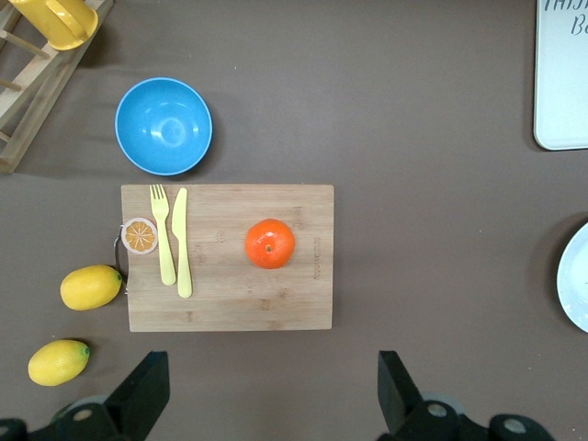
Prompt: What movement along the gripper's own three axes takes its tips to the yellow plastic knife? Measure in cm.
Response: left 17.4 cm; up 3.3 cm; forward 39.1 cm

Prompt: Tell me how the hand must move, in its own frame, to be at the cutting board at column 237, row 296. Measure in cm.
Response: left 8.7 cm; down 9.0 cm; forward 40.6 cm

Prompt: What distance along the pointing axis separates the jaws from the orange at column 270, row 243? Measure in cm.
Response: 34.8 cm

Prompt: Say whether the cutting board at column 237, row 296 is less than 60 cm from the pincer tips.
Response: yes

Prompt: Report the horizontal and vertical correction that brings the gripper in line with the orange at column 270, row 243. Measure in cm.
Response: left 2.8 cm; up 0.5 cm

